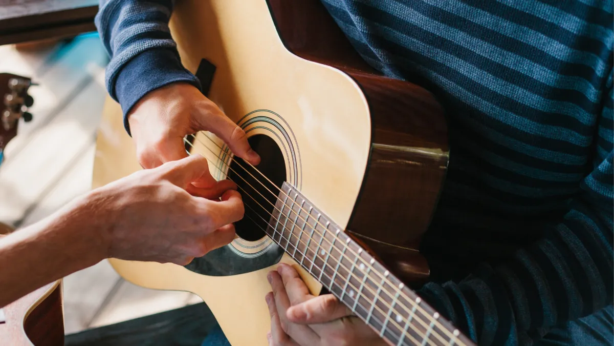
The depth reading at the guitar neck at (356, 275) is 58.5cm.
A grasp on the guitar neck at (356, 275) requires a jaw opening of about 4.6cm.
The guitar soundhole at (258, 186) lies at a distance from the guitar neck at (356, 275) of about 17.8cm.
